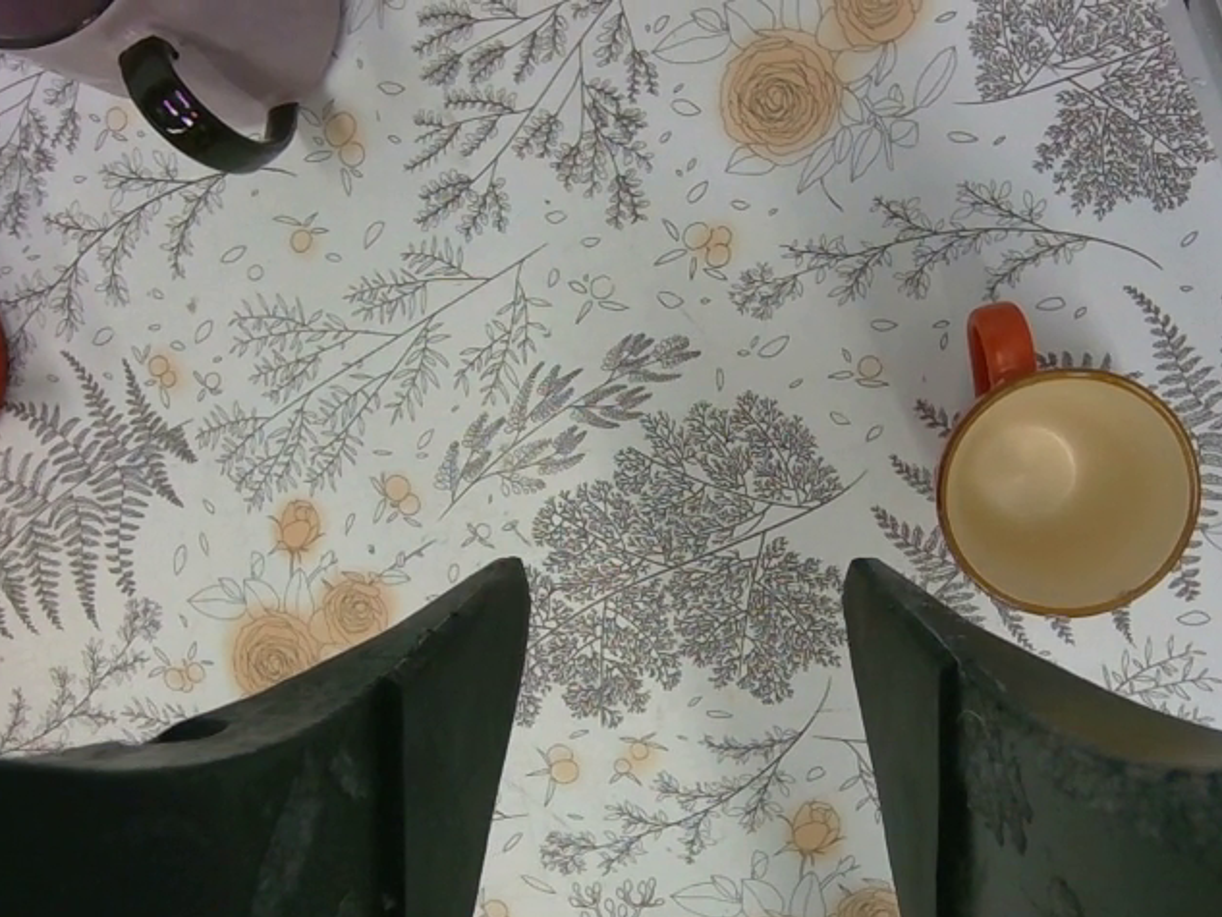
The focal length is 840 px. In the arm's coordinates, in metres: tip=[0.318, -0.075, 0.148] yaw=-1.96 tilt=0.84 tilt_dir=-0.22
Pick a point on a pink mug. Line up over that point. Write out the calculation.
Pink mug: pixel (172, 53)
Going straight down, the gripper lands at: (766, 506)
Offset right in the image ≈ -0.155 m
Offset up in the image ≈ 0.131 m
Image right, in the arm's axes = (cos(yaw), sin(yaw)) = (cos(-1.96), sin(-1.96)) = (-0.379, -0.925)
Image up, in the arm's axes = (-sin(yaw), cos(yaw)) = (0.925, -0.379)
Move = offset right * image right + offset up * image up = -0.155 * (-0.379, -0.925) + 0.131 * (0.925, -0.379) = (0.180, 0.094) m
Target = tip + move = (0.318, -0.075) + (0.180, 0.094) = (0.498, 0.019) m
Distance to move = sqrt(0.180^2 + 0.094^2) = 0.203 m
Lined up before the move (within 0.02 m)? 0.203 >= 0.02, so no
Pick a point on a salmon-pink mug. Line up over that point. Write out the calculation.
Salmon-pink mug: pixel (1070, 491)
Going straight down, the gripper lands at: (766, 506)
Offset right in the image ≈ 0.096 m
Offset up in the image ≈ 0.007 m
Image right, in the arm's axes = (cos(yaw), sin(yaw)) = (cos(-1.96), sin(-1.96)) = (-0.379, -0.925)
Image up, in the arm's axes = (-sin(yaw), cos(yaw)) = (0.925, -0.379)
Move = offset right * image right + offset up * image up = 0.096 * (-0.379, -0.925) + 0.007 * (0.925, -0.379) = (-0.030, -0.091) m
Target = tip + move = (0.318, -0.075) + (-0.030, -0.091) = (0.288, -0.166) m
Distance to move = sqrt((-0.030)^2 + (-0.091)^2) = 0.096 m
Lined up before the move (within 0.02 m)? 0.096 >= 0.02, so no
